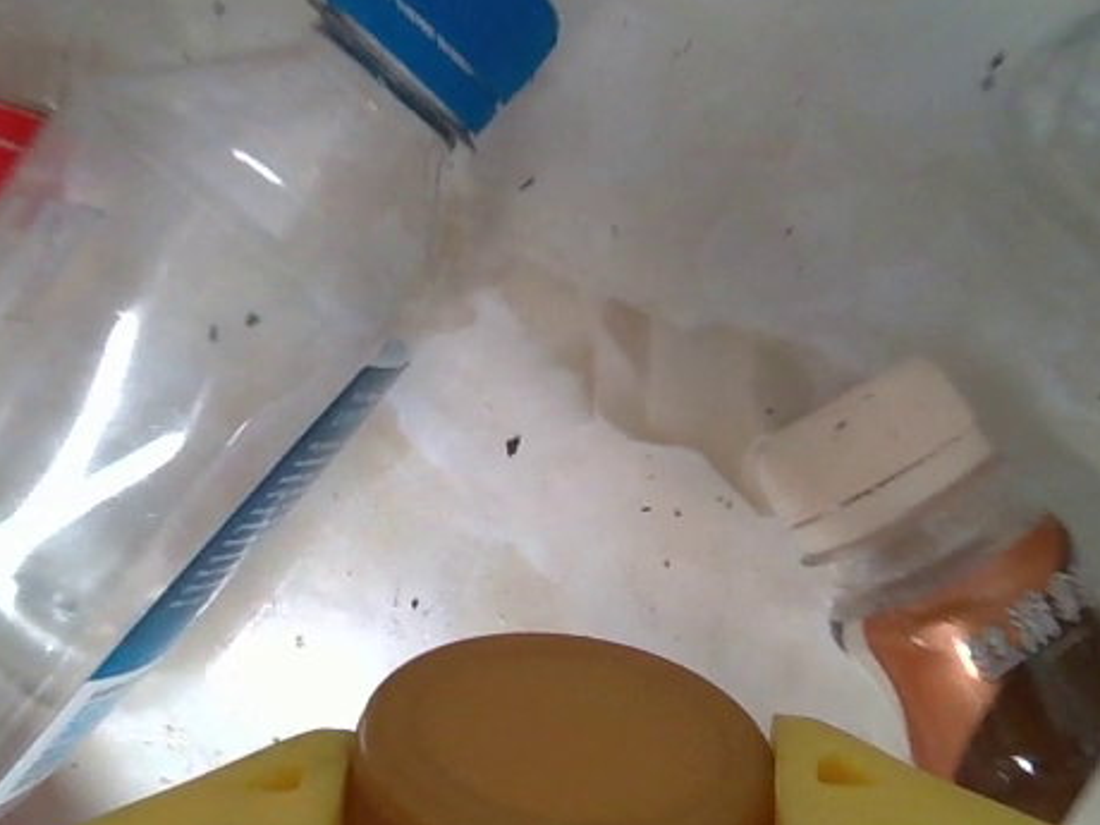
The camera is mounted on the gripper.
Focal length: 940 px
Tap the amber bottle cap at pixel x=558, y=823 on its side farthest from the white cap at pixel x=854, y=465. Does it scoot left or right as the camera sees it?
=> Right
In pixel coordinates where y counts downward from the top row, which of the amber bottle cap at pixel x=558, y=823 or the white cap at pixel x=854, y=465 has the larger y value?
=> The amber bottle cap
Turning the picture a quarter turn clockwise, is the white cap at pixel x=854, y=465 then below or above the amber bottle cap at pixel x=558, y=823?
=> Below
